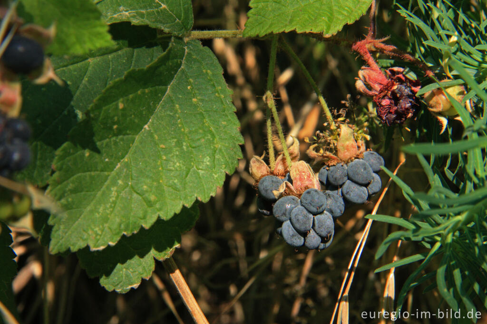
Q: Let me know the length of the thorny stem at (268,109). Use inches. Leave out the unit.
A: 1.3
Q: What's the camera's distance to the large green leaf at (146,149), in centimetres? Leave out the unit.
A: 12.1
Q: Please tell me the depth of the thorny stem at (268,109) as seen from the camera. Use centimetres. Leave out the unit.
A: 13.5
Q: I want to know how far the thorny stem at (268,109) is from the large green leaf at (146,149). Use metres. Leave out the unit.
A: 0.031
